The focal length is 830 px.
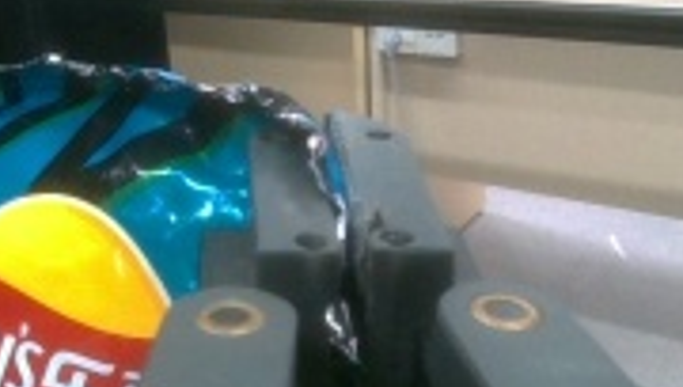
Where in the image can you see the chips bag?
(24, 328)

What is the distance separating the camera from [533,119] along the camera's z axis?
158.5 cm

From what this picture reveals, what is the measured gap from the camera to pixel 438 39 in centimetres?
159.6

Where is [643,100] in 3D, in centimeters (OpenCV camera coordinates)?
(51.2, -16.3, 147.7)

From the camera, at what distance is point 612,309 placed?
1.872 meters

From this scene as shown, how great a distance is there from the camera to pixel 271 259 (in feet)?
0.268

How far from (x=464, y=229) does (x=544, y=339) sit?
7.059 feet

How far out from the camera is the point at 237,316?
0.072m

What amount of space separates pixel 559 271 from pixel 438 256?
2.003 meters

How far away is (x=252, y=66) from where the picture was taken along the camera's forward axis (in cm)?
183.8

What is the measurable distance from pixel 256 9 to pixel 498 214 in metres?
1.230

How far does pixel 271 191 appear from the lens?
3.65 inches

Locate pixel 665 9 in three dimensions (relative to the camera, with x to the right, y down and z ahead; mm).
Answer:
(366, -212, 975)

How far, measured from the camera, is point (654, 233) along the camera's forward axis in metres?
2.174
